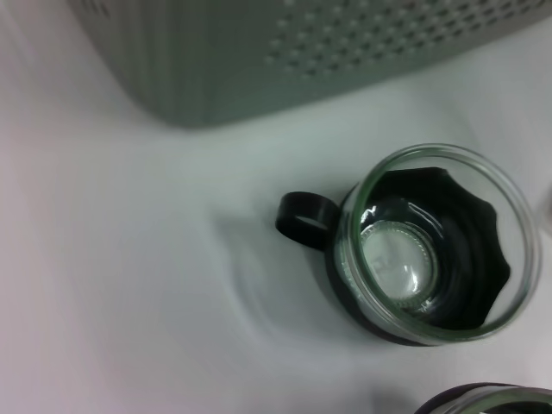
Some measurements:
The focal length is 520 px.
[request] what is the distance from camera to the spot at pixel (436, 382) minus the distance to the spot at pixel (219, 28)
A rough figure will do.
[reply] ~0.06 metres
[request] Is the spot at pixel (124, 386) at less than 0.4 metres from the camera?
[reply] yes
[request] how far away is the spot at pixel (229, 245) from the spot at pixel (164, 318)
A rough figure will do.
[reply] ~0.04 metres
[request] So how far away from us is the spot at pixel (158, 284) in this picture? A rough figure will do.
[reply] ~0.21 metres
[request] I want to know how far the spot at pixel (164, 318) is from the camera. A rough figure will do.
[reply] ~0.21 metres
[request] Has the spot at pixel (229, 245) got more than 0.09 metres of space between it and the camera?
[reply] yes
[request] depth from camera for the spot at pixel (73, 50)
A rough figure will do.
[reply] ~0.24 metres
